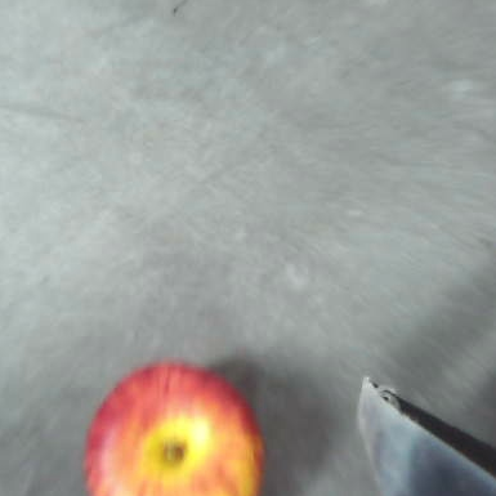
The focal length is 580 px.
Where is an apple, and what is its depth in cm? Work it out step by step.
Location: (173, 464)
Edge pixels: (85, 458), (262, 458)
Span in the image = 262 − 85 = 177 px
Real span ≈ 6.5 cm
Depth = focal length × real span ÷ span in the image = 580 × 6.5 ÷ 177 = 21.3 cm
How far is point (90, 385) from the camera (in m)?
0.29
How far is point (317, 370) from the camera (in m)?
0.27
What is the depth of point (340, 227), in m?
0.29
